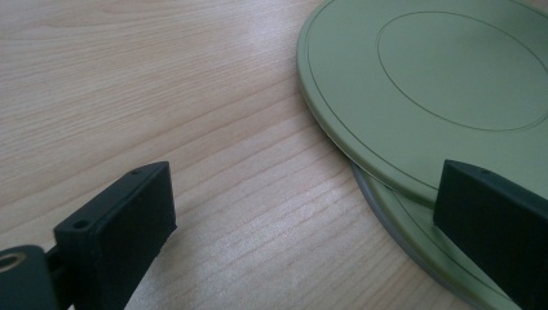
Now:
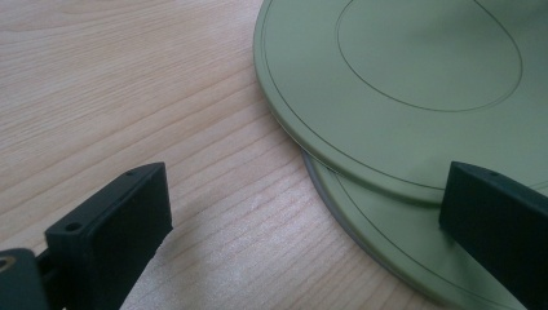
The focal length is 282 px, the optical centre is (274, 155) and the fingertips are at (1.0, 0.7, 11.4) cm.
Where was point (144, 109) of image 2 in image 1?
[189, 111]
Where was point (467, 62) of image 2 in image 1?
[507, 84]
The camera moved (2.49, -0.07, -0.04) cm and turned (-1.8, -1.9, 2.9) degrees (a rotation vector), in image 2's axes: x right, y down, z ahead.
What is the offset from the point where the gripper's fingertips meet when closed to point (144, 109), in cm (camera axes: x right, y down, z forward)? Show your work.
Same point in image 1: (189, 111)
Lens distortion: small
Without the rotation = (189, 111) rotated by (1.8, 1.9, -2.9) degrees = (196, 106)
Parallax in x = 196 − 144 = 52 px
Pixels from centre = 196 − 274 = -78 px
Depth = (focal length × move right − pixels from centre × move ahead) / parallax = (282 × 2.49 − (-78) × (-0.04)) / 52 = (702.18 − 3.12) / 52 = 699.06 / 52 = 13.4 cm
Right of the camera = (x − centre x) × depth / focal length = (144 − 274) × 13.4 / 282 = -6.2 cm
Down from the camera = (y − centre y) × depth / focal length = (109 − 155) × 13.4 / 282 = -2.2 cm
From the fingertips = (right, down, depth) − fingertips = (-6.2, -2.2, 13.4) − (1.0, 0.7, 11.4) = (-7.2, -2.9, 2.0) cm
Between the fingers? no
